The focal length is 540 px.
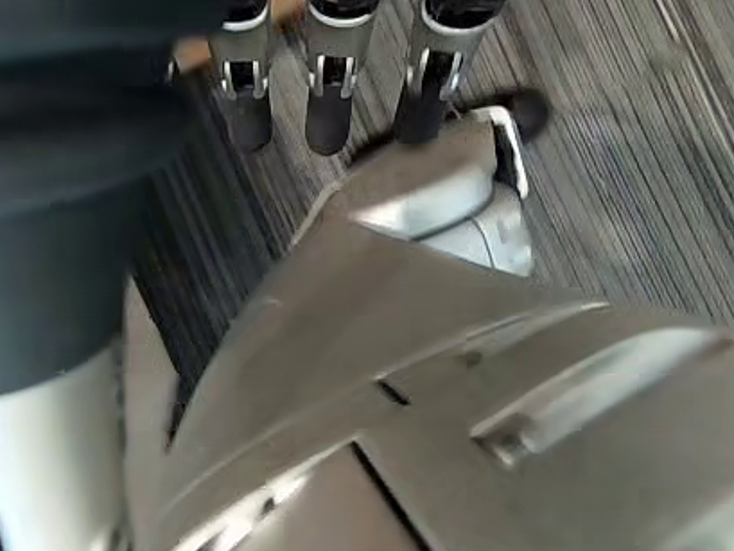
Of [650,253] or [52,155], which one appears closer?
[52,155]

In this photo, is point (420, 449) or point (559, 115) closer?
point (420, 449)

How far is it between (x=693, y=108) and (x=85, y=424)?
57.1 centimetres

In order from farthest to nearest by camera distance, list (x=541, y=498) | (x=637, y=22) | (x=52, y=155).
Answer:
(x=637, y=22)
(x=541, y=498)
(x=52, y=155)

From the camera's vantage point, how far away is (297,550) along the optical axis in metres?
0.071

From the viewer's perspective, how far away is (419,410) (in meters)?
0.084

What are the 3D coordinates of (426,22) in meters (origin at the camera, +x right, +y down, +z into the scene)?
(0.015, -0.063, 0.135)

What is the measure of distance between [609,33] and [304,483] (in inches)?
21.64

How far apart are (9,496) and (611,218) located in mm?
533

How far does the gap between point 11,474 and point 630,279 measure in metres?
0.535

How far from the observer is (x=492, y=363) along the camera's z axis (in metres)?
0.089

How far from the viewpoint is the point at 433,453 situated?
0.252ft

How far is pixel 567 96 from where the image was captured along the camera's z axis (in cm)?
51.9

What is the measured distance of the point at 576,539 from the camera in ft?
0.212

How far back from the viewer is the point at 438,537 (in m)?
0.067

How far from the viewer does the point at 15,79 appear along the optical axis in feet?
0.122

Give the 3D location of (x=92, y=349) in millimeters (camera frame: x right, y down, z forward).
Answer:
(-32, 9, 59)

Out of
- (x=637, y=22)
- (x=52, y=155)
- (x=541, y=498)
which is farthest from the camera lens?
(x=637, y=22)

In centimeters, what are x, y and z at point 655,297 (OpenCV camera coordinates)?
(25.0, 1.8, 51.9)

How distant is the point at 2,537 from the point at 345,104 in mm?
153

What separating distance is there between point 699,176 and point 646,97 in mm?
82

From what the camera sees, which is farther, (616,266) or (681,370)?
(616,266)

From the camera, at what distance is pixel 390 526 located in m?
0.069
